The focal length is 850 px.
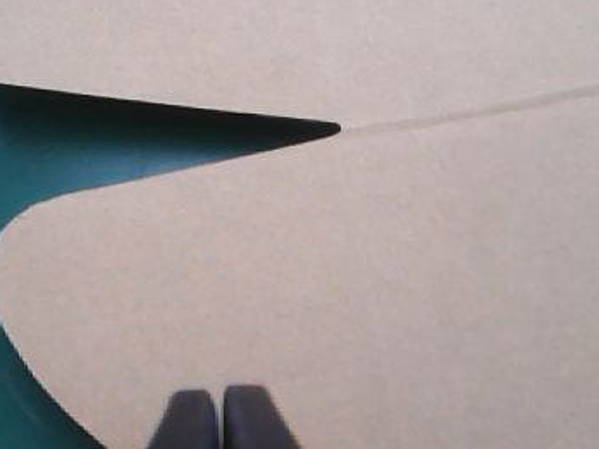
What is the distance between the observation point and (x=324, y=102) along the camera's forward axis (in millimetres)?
237

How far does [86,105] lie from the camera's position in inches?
9.35

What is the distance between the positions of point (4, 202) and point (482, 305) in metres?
0.129

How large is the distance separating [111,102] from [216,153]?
3.4 centimetres

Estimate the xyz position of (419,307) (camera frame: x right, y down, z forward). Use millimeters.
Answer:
(29, 20, 214)

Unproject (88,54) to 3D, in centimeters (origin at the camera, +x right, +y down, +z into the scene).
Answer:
(-6.0, -4.8, 23.6)

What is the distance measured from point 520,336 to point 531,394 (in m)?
0.014

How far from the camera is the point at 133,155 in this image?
9.19 inches

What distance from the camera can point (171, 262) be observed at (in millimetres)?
213

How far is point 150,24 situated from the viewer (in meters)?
0.241

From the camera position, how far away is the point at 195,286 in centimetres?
21.1

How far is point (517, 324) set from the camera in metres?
0.215

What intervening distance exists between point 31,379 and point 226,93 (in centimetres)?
9.3

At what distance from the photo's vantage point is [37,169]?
231 mm

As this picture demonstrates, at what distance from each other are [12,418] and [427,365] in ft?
0.340

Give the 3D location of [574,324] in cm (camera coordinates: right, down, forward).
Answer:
(6.6, 2.4, 21.6)

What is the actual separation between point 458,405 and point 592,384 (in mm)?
32

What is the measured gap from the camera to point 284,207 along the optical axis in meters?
0.220
